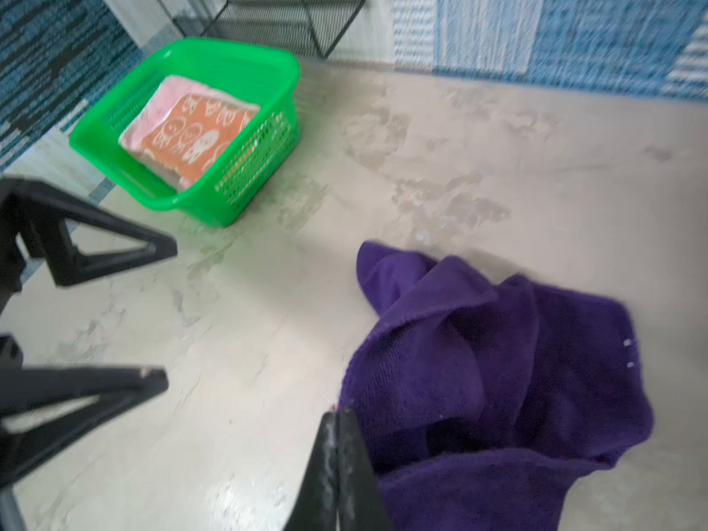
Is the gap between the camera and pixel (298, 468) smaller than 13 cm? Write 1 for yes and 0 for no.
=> 0
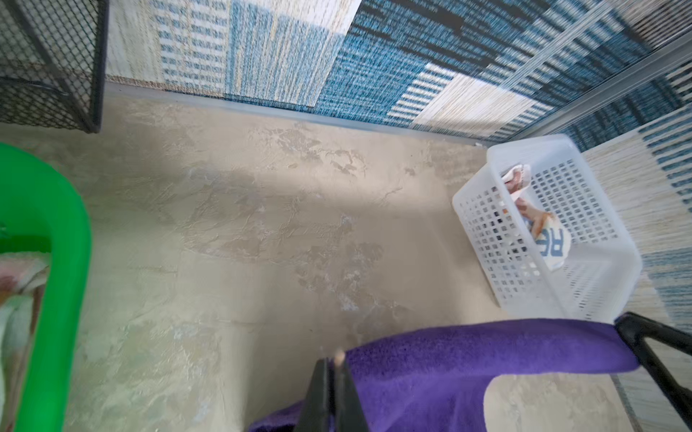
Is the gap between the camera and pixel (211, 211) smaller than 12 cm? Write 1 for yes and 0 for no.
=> 0
